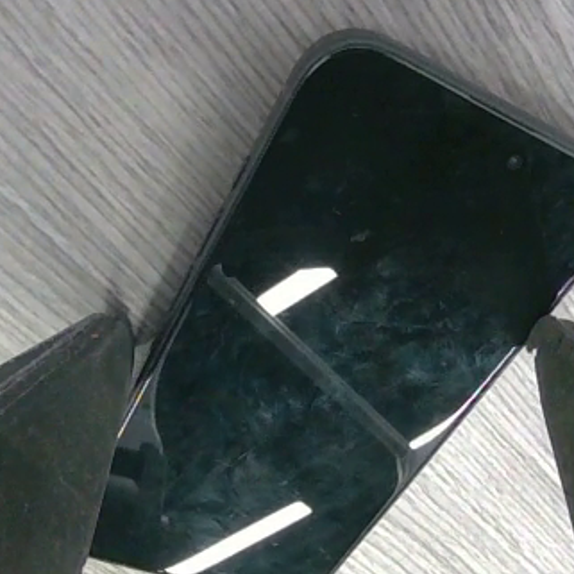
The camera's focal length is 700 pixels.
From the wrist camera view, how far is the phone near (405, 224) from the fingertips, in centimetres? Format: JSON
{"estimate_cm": 3.0}
